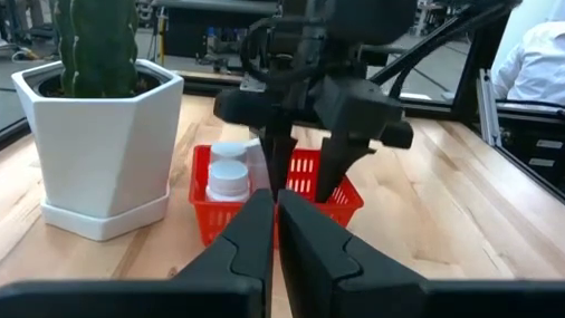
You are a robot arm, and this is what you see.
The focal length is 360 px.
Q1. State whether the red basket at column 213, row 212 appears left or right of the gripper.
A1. Left, judging by the image.

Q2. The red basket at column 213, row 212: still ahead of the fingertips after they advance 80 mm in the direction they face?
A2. Yes.

